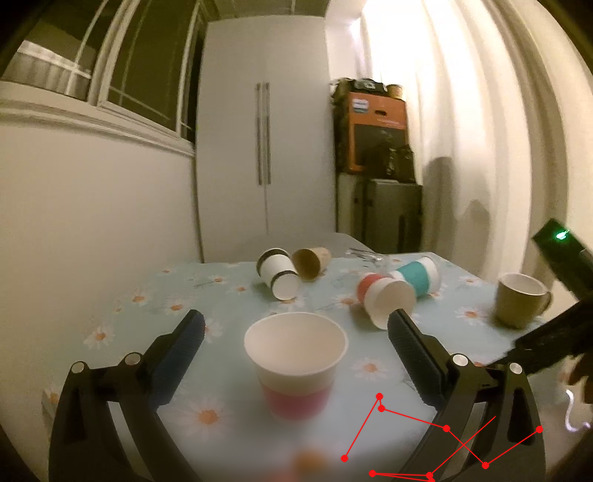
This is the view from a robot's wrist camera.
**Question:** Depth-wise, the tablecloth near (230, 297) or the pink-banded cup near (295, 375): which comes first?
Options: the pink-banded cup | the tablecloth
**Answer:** the pink-banded cup

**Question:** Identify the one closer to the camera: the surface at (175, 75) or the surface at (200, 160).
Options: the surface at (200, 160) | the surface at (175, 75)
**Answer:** the surface at (175, 75)

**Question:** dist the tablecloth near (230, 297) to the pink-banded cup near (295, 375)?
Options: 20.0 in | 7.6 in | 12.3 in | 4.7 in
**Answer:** 12.3 in

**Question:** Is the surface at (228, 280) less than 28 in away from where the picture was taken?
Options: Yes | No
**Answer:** Yes

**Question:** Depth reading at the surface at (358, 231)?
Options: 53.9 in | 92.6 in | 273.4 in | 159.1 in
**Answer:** 53.9 in

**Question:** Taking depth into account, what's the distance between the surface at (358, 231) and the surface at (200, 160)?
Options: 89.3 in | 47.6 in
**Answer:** 47.6 in

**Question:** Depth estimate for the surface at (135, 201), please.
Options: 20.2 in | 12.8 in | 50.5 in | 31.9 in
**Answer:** 31.9 in

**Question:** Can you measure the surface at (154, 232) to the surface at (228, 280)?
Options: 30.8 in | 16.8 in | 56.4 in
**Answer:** 30.8 in

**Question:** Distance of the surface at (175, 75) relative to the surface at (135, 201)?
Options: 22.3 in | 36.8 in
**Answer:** 36.8 in

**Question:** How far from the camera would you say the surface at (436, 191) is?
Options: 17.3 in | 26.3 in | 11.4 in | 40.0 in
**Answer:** 40.0 in

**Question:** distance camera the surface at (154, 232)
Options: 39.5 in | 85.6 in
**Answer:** 39.5 in

